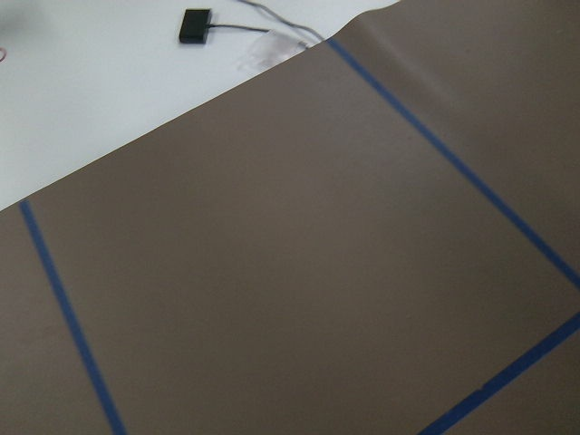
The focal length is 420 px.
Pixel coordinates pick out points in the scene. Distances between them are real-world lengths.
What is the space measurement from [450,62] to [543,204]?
193mm

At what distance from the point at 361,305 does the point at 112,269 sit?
0.239 m

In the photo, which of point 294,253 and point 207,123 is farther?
point 207,123

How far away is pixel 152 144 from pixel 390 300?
0.987 feet

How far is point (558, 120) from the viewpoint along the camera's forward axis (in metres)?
0.440

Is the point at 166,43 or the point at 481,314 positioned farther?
the point at 166,43

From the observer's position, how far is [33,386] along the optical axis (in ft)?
1.206

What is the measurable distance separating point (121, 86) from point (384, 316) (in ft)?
1.714

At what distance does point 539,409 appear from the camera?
33.0cm

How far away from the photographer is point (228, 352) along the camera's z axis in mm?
367

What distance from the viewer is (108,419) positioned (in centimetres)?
35.2

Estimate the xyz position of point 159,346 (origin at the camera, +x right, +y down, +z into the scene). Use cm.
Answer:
(-11.6, 11.3, 37.4)

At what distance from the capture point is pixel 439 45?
1.622ft

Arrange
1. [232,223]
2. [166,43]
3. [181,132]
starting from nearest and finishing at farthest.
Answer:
[232,223], [181,132], [166,43]

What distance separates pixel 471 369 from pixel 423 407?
0.168 ft

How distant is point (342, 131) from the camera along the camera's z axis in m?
0.454

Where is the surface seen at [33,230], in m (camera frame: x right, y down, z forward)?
(-0.264, 0.012, 0.432)

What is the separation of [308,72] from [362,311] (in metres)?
0.282

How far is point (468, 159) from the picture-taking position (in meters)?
0.428

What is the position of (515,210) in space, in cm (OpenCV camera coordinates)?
(21.5, -0.8, 40.1)

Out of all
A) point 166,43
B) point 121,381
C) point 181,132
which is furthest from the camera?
point 166,43

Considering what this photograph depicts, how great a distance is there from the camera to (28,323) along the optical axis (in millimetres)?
391
